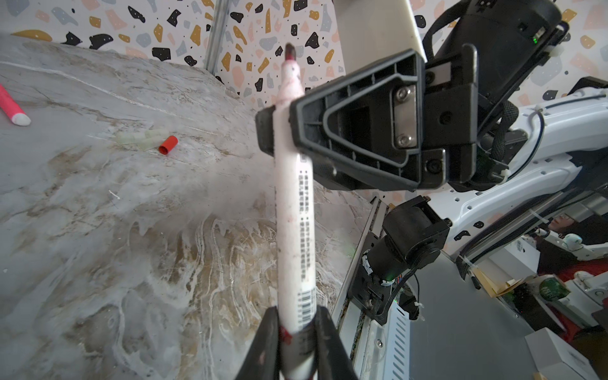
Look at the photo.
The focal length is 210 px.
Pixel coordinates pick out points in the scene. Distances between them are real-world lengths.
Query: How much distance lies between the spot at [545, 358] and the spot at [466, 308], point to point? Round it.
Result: 17cm
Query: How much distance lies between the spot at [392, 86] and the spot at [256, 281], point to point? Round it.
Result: 25cm
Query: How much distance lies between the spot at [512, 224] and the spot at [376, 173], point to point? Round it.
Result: 66cm
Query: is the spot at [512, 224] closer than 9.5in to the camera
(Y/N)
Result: N
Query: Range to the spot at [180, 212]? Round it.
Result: 30cm
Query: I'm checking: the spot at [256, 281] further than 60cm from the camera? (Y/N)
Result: N
